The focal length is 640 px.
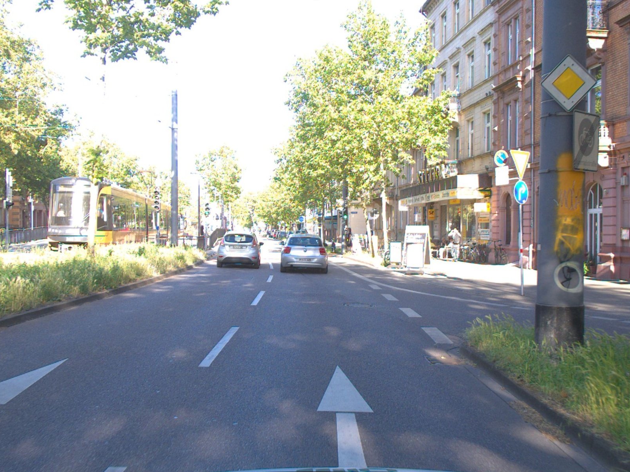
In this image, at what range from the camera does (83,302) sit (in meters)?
12.0

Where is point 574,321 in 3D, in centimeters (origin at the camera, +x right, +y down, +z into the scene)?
(469, 148, 1152)

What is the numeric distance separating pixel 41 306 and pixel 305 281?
398 inches

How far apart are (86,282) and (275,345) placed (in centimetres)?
572

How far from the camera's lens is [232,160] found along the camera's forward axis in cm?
7202

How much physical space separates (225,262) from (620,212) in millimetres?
14204

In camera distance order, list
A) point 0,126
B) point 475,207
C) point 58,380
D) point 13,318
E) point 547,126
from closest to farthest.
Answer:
point 58,380 < point 13,318 < point 547,126 < point 475,207 < point 0,126

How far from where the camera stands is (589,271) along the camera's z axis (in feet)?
75.9

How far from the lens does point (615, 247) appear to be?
855 inches

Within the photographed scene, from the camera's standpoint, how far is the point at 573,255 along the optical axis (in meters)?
24.2

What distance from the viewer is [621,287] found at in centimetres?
1876

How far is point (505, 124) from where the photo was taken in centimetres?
3071

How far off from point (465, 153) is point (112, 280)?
85.3 feet

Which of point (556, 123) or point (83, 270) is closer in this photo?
point (83, 270)

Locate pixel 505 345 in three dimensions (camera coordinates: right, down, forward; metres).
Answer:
(2.25, 1.24, 7.54)

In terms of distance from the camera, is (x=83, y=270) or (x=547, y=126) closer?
(x=83, y=270)

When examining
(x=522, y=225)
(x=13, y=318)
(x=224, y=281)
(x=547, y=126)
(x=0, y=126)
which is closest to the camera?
(x=13, y=318)

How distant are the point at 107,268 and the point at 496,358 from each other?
1103 cm

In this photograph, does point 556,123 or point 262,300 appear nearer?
point 262,300

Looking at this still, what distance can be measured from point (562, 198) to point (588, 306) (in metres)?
12.1

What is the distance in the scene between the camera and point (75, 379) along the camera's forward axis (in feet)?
20.9

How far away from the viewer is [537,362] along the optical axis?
6363 mm

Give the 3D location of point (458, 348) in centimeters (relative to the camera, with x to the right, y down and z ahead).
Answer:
(198, 148, 877)
